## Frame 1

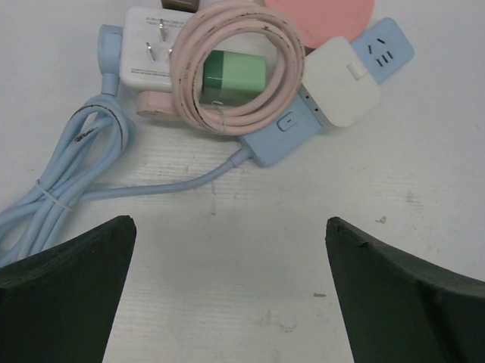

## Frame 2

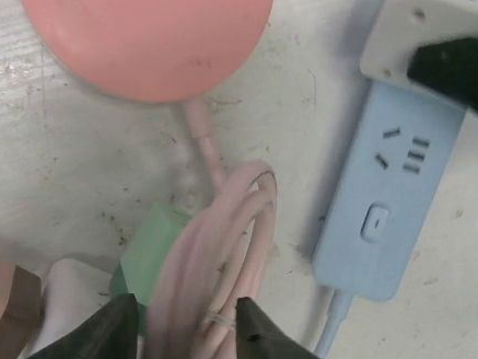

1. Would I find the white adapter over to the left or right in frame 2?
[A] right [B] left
A
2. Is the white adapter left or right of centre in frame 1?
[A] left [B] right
B
